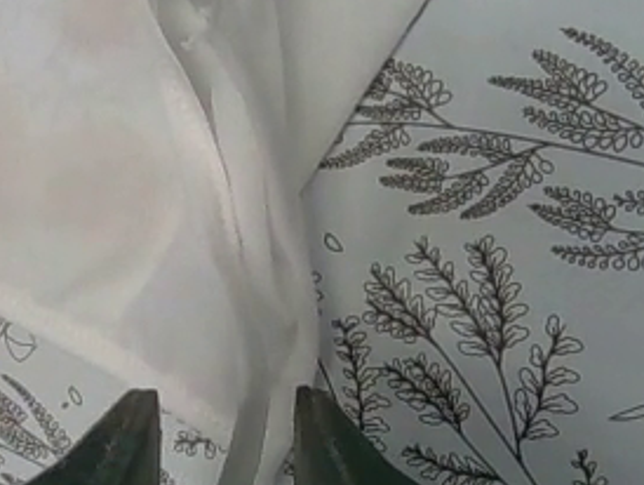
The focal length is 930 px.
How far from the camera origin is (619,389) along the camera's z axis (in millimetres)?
157

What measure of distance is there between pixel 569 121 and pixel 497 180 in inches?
0.59

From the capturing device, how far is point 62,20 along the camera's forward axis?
189 mm

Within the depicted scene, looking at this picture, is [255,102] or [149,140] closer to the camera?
[255,102]

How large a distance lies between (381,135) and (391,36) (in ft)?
0.056

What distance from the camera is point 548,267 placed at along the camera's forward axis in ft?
0.521

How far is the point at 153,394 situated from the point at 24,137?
84 mm

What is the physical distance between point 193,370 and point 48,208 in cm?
4.8

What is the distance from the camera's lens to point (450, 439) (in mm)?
170

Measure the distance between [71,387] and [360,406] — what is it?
0.226ft

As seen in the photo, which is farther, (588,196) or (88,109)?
(88,109)

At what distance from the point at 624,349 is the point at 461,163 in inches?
1.61

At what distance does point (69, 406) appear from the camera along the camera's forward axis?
0.669ft

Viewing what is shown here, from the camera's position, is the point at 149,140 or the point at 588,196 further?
the point at 149,140

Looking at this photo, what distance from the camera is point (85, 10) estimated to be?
0.186m

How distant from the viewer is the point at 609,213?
0.154 metres

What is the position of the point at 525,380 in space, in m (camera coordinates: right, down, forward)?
(0.035, 0.024, 0.163)

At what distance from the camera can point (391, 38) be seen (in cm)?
16.2

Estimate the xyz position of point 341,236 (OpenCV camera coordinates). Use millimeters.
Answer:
(3, -1, 172)

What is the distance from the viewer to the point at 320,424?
4.74 inches

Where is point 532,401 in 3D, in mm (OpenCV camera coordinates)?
(36, 28, 163)
